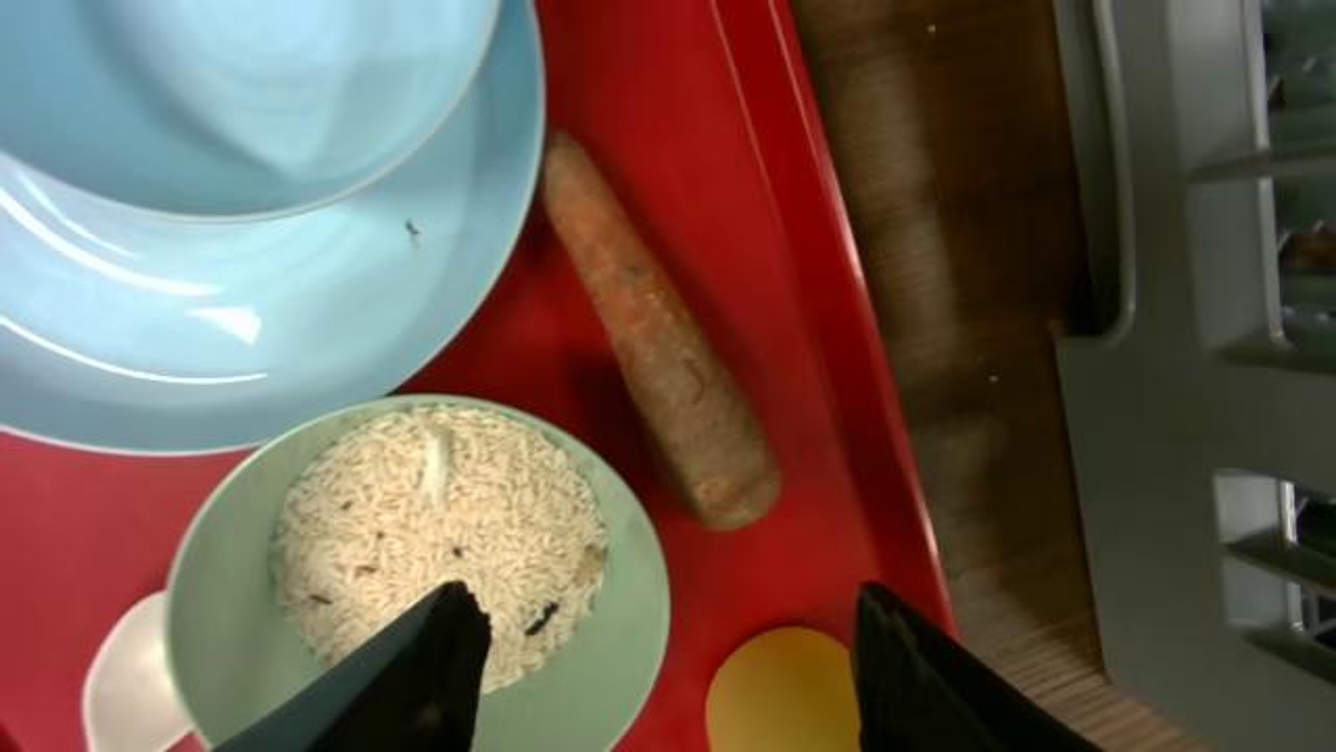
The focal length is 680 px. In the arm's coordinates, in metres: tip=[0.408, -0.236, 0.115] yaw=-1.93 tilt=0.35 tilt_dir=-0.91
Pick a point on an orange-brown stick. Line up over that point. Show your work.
Orange-brown stick: pixel (706, 435)
Spot straight below the gripper: (594, 424)
Offset right in the image ≈ 0.029 m
Offset up in the image ≈ 0.003 m
Image right, in the arm's axes = (cos(yaw), sin(yaw)) = (cos(-1.93), sin(-1.93)) = (-0.352, -0.936)
Image up, in the arm's axes = (-sin(yaw), cos(yaw)) = (0.936, -0.352)
Move = offset right · image right + offset up · image up = 0.029 · (-0.352, -0.936) + 0.003 · (0.936, -0.352) = (-0.007, -0.028) m
New position = tip + move = (0.408, -0.236) + (-0.007, -0.028) = (0.401, -0.264) m
Length of the move = √((-0.007)² + (-0.028)²) = 0.029 m
Lined up to begin with (within 0.02 m)? 0.029 ≥ 0.02, so no
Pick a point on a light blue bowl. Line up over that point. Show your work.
Light blue bowl: pixel (201, 107)
Spot straight below the gripper: (594, 424)
Offset right in the image ≈ -0.101 m
Offset up in the image ≈ 0.088 m
Image right, in the arm's axes = (cos(yaw), sin(yaw)) = (cos(-1.93), sin(-1.93)) = (-0.352, -0.936)
Image up, in the arm's axes = (-sin(yaw), cos(yaw)) = (0.936, -0.352)
Move = offset right · image right + offset up · image up = -0.101 · (-0.352, -0.936) + 0.088 · (0.936, -0.352) = (0.118, 0.064) m
New position = tip + move = (0.408, -0.236) + (0.118, 0.064) = (0.526, -0.172) m
Length of the move = √(0.118² + 0.064²) = 0.134 m
Lined up to begin with (within 0.02 m)? 0.134 ≥ 0.02, so no
